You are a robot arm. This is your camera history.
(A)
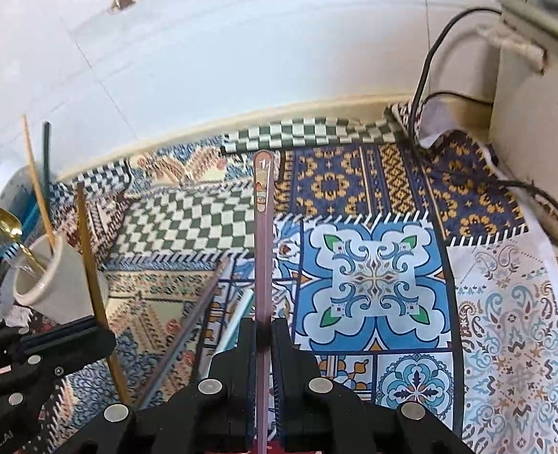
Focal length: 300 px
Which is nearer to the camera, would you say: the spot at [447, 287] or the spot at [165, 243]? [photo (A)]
spot at [447, 287]
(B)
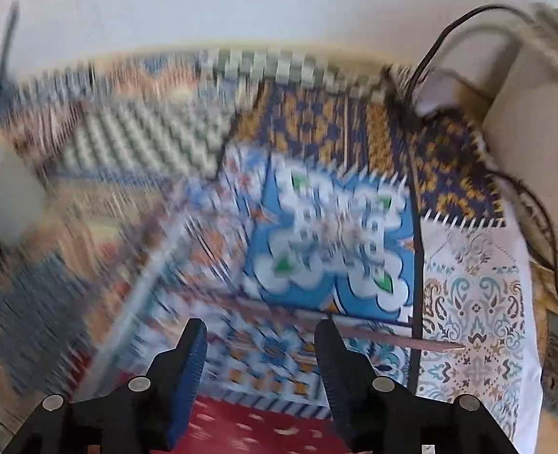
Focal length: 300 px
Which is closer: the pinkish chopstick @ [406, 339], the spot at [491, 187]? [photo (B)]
pinkish chopstick @ [406, 339]
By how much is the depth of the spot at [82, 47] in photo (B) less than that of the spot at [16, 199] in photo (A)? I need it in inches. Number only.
3.4
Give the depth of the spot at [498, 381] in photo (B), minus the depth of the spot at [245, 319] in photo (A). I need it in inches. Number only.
1.8
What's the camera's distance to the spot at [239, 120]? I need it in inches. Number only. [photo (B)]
11.6
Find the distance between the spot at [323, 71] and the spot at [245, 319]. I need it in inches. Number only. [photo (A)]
12.9
